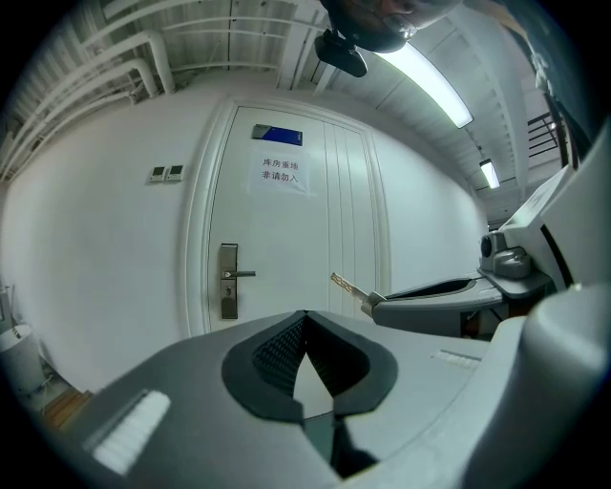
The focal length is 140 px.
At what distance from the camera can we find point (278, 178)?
67.1cm

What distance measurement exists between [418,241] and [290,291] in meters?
1.007

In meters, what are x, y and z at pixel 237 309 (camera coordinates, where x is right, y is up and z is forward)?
(-0.295, -0.292, 0.562)

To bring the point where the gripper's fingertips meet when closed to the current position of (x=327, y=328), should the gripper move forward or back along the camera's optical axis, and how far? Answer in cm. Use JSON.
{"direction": "back", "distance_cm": 3.8}

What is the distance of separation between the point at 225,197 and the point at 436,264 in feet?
5.317

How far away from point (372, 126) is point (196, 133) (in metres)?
1.284

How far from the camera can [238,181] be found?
61.3 cm

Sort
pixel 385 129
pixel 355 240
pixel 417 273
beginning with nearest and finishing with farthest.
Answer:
pixel 355 240, pixel 417 273, pixel 385 129

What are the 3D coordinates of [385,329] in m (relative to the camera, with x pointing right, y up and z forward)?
(0.042, -0.046, 0.063)

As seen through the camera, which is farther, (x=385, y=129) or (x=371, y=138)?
(x=385, y=129)

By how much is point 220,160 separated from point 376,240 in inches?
37.68

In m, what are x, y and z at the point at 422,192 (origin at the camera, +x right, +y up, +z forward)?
(1.046, 0.453, 1.033)

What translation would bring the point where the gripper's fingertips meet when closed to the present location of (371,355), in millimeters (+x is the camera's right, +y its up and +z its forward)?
(19, 8, -64)

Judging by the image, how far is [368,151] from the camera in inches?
34.72

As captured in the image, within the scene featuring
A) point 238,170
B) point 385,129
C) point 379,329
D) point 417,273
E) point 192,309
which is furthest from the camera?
point 385,129

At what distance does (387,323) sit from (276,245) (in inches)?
22.78

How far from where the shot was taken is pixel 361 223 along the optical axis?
0.791 meters

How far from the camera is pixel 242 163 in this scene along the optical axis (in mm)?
625

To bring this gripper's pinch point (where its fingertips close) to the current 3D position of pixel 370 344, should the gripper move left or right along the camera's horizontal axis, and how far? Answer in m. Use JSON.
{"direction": "right", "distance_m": 0.021}

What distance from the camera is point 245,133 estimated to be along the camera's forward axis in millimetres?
638

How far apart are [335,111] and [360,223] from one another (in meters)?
0.888

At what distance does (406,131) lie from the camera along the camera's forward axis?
1135 mm

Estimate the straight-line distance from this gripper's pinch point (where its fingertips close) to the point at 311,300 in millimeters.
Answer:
598

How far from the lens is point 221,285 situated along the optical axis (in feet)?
1.809

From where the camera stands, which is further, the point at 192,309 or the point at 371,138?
the point at 371,138

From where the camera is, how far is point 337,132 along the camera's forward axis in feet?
2.692

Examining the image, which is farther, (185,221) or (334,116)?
(334,116)
